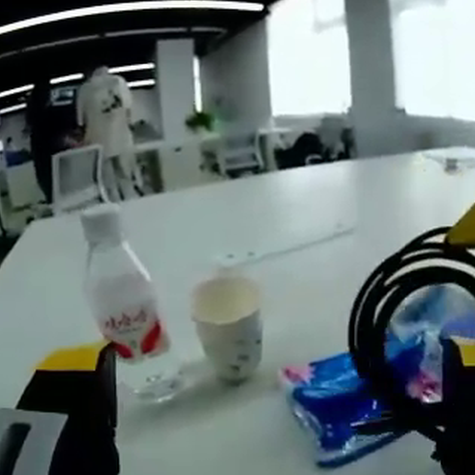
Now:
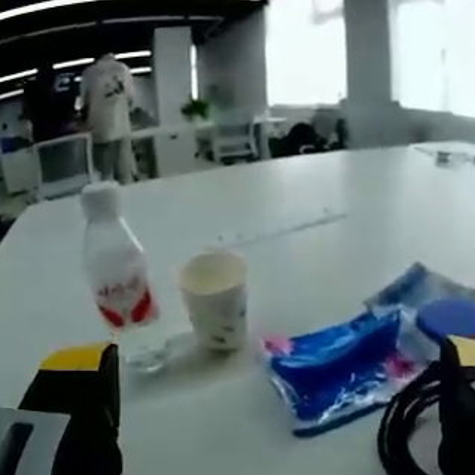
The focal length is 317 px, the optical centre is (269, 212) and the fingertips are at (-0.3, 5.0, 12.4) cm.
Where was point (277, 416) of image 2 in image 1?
[298, 447]
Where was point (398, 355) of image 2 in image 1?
[422, 377]
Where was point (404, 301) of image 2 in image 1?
[427, 320]
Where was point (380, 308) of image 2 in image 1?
[402, 329]
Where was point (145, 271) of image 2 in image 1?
[153, 302]
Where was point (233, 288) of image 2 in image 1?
[248, 316]
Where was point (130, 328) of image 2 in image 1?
[139, 359]
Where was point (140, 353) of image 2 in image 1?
[151, 383]
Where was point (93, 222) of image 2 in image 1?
[95, 247]
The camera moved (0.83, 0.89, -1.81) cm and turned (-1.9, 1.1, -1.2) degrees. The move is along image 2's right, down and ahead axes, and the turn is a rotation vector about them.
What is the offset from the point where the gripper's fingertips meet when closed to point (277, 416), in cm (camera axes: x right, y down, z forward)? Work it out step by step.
In image 1: (298, 447)
Lens distortion: too large to triangulate
Depth by eye ≈ 21.5 cm
Right of the camera ≈ 0.6 cm
Down from the camera ≈ 16.3 cm
Offset = (right, down, depth) - fingertips = (0.6, 16.3, 21.5) - (-0.3, 5.0, 12.4) = (0.9, 11.3, 9.1) cm
Between the fingers? no
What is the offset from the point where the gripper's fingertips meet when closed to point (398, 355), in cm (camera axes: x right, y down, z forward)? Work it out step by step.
In image 1: (422, 377)
Lens distortion: too large to triangulate
Depth by eye ≈ 25.8 cm
Right of the camera ≈ 12.0 cm
Down from the camera ≈ 13.3 cm
Offset = (right, down, depth) - fingertips = (12.0, 13.3, 25.8) - (-0.3, 5.0, 12.4) = (12.3, 8.3, 13.4) cm
Between the fingers? no
